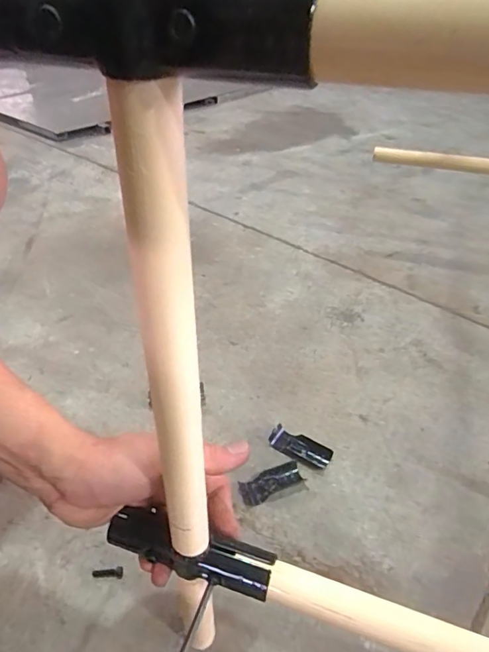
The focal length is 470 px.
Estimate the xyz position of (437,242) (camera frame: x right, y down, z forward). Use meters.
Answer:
(0.464, -0.200, 1.120)

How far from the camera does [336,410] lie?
68.1 centimetres

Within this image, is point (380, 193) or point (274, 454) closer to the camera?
point (274, 454)

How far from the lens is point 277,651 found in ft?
1.454

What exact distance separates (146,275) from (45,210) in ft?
3.617

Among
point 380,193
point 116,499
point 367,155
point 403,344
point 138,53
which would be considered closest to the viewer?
point 138,53

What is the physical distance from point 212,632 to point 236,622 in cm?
2.7

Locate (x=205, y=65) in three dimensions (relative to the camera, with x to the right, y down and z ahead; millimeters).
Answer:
(-13, -85, 153)

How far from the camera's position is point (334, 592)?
333 millimetres

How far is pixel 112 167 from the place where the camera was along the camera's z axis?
1.406 meters

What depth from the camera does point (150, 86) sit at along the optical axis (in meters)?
0.161

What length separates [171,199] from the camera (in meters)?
0.186

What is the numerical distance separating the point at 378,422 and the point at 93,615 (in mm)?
426

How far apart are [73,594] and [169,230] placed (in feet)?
1.458

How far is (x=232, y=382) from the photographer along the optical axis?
72.0 centimetres

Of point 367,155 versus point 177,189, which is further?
point 367,155

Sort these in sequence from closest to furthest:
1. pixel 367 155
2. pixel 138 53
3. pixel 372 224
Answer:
pixel 138 53 → pixel 372 224 → pixel 367 155

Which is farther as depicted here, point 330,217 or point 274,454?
point 330,217

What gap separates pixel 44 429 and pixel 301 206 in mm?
1042

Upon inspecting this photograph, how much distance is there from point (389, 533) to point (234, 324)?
421 millimetres

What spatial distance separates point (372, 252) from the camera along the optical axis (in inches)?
41.59

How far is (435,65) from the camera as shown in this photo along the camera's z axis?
0.432ft

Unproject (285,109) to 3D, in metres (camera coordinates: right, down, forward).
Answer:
(0.179, -0.949, 2.045)
